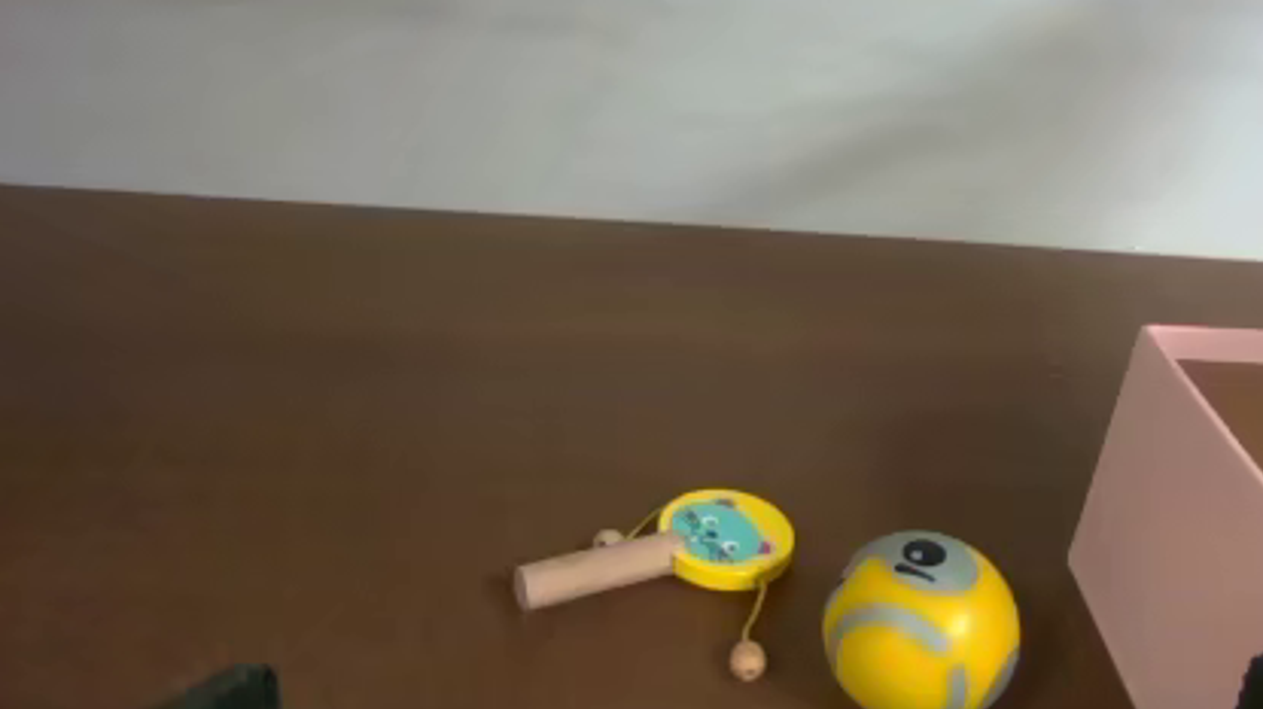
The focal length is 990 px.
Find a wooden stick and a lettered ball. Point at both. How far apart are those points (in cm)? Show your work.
Wooden stick: at (564, 576), depth ≈ 32.5 cm
Lettered ball: at (923, 619), depth ≈ 27.3 cm
Offset in the image plane ≈ 11.0 cm
Depth offset = 32.5 − 27.3 = 5.2 cm
Straight-line distance = √(offset in the image plane² + depth offset²) = √(11.0² + 5.2²) = 12.2 cm
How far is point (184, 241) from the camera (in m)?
0.535
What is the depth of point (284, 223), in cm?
56.5
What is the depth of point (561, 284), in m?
0.530
